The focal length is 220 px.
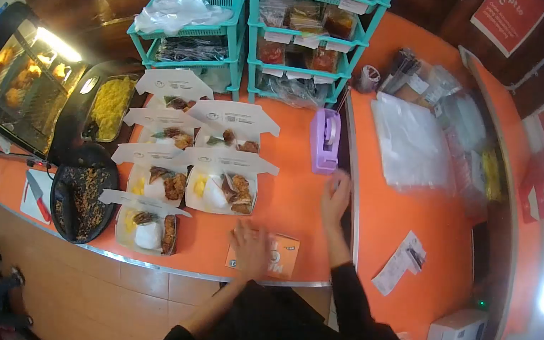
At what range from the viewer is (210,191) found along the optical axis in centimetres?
59.8

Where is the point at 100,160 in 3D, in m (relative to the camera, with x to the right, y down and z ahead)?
(-0.594, -0.037, 0.592)

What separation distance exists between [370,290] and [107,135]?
1.01 meters

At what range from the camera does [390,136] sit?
2.016 feet

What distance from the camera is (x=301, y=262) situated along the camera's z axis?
0.64 metres

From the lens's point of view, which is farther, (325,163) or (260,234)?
(325,163)

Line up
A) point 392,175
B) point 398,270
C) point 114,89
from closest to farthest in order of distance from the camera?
point 398,270 → point 392,175 → point 114,89

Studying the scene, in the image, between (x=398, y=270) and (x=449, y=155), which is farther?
(x=449, y=155)

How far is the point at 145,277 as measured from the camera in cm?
115.8

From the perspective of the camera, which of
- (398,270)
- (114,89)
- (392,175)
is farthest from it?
(114,89)

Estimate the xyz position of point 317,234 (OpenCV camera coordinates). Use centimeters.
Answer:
(14.2, 19.9, 64.8)

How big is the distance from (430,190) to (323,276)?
0.46m

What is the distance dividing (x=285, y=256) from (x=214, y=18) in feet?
2.15

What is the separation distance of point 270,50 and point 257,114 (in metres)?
0.22

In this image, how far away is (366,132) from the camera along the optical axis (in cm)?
65.1

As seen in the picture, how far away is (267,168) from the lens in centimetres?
58.1

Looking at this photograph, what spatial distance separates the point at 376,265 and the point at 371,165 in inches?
11.55

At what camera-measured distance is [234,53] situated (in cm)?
53.3

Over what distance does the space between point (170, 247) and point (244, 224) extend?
22.5cm

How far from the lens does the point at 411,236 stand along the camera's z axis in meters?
0.56

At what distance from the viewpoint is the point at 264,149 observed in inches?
28.06

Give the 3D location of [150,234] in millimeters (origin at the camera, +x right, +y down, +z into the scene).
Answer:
(-343, 182, 531)
